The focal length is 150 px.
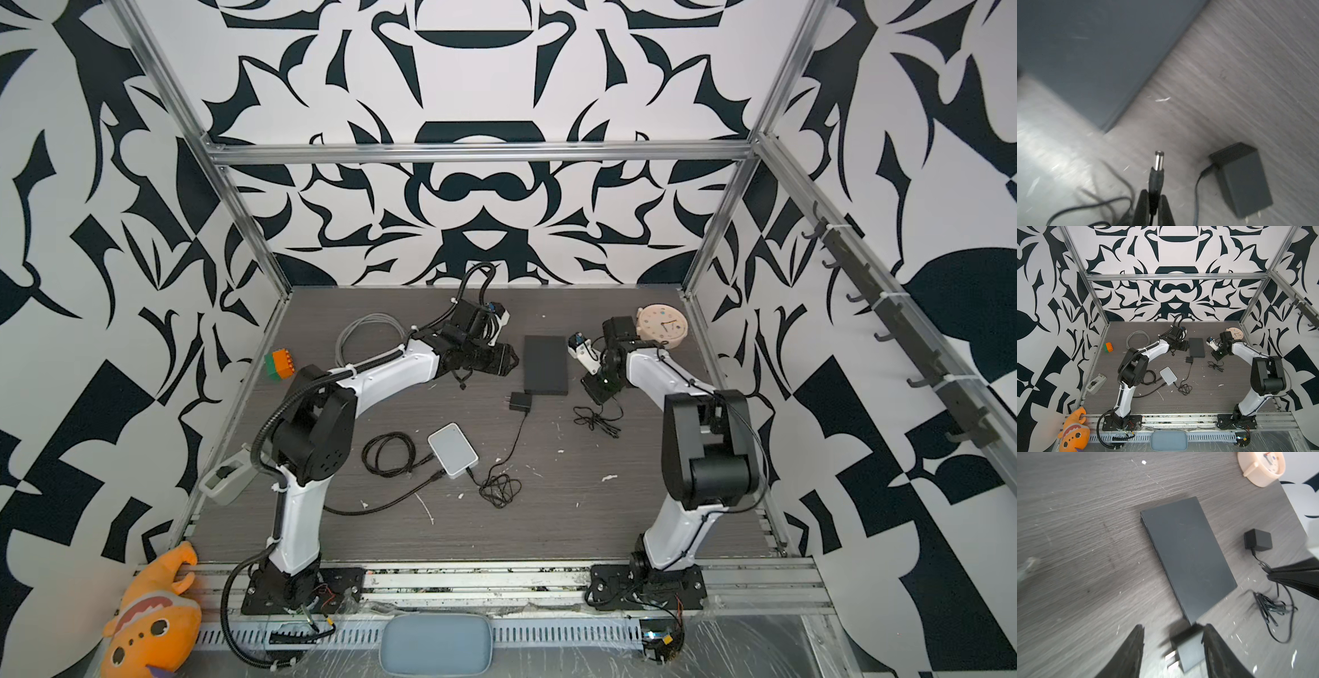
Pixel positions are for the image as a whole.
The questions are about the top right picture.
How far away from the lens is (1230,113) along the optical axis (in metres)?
0.15

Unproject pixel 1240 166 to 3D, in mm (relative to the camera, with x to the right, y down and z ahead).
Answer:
(59, 41, 122)

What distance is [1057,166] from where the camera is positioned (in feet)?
0.41

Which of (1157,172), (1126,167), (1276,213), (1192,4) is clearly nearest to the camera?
(1157,172)

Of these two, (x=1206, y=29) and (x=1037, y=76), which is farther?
(x=1206, y=29)

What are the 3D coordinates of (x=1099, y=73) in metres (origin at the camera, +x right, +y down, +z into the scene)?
(-0.049, -0.026, 0.104)

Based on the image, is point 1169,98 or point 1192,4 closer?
point 1192,4

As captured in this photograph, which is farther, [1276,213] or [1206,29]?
[1276,213]

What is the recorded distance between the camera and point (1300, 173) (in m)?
0.16

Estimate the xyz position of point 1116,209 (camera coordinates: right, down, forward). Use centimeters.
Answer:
(-4.9, 8.6, 13.5)

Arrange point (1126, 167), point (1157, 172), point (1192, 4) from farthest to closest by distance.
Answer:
point (1126, 167), point (1192, 4), point (1157, 172)

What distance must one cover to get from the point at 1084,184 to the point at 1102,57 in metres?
0.11

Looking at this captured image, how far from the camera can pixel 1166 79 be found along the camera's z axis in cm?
13.5

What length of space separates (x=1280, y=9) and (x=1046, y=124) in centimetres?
23.3

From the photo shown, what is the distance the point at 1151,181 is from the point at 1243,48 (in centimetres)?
13.7

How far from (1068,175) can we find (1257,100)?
18.8 centimetres

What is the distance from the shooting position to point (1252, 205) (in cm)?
12.6

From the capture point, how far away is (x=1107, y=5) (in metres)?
0.10

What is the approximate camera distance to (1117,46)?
105mm

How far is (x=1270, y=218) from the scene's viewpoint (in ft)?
0.52

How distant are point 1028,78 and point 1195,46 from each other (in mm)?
146

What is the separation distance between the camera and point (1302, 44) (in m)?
0.15

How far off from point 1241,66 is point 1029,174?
0.21 meters
